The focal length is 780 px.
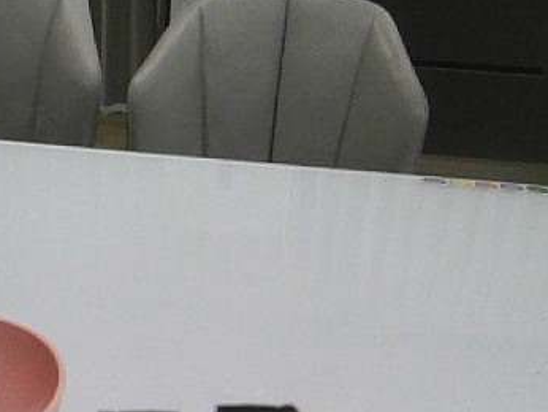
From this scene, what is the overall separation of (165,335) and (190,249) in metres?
0.149

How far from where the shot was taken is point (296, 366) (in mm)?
502

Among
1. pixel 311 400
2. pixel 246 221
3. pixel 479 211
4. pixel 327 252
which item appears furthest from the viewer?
pixel 479 211

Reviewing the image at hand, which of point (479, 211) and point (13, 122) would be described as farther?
point (13, 122)

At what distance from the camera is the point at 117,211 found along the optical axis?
2.387 feet

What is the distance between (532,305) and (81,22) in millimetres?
955

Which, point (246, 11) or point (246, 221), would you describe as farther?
point (246, 11)

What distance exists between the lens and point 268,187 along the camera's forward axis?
2.734 ft

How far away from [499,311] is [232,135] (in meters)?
0.796

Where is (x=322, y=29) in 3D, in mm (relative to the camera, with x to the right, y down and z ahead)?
(77, -291, 1333)

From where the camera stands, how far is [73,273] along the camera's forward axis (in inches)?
23.42

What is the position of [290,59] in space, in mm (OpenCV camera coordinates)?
(26, -245, 1345)

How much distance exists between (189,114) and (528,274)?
2.422ft

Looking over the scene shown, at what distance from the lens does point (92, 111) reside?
1.274 metres

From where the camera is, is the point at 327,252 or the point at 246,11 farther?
the point at 246,11

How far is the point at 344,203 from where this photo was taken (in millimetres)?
807

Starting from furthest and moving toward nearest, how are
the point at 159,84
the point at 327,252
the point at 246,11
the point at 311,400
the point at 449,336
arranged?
the point at 246,11 → the point at 159,84 → the point at 327,252 → the point at 449,336 → the point at 311,400

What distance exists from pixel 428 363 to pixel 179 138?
83.6 cm

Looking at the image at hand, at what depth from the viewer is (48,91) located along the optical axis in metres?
1.315

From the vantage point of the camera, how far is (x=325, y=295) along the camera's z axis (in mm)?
606

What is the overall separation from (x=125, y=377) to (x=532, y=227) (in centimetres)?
47.7

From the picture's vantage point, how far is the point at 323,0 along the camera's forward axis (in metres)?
1.348

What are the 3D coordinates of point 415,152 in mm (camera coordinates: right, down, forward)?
(215, -80, 1245)
